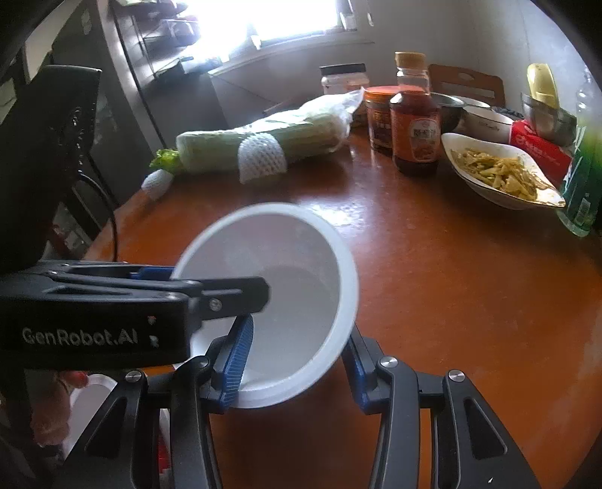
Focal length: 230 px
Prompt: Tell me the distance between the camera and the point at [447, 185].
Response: 22.2 cm

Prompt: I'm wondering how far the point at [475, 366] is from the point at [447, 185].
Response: 20.6 cm

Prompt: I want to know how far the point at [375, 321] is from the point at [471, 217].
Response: 15.2 cm

